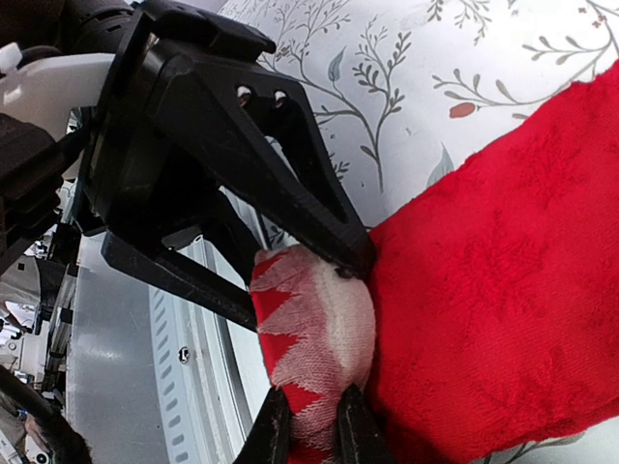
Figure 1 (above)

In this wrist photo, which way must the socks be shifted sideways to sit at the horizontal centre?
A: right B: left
B: left
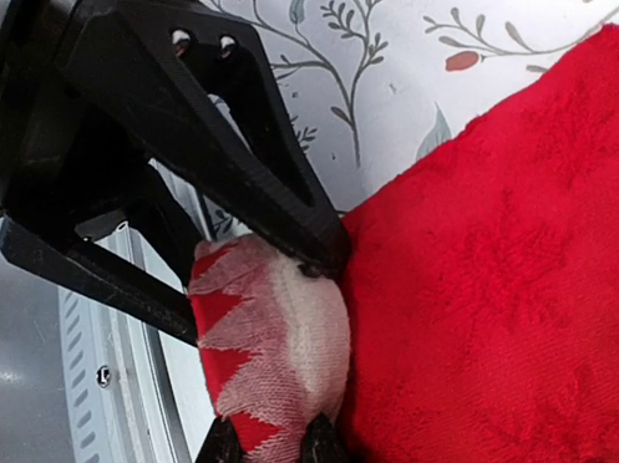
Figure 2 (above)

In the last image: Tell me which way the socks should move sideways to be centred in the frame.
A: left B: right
A: left
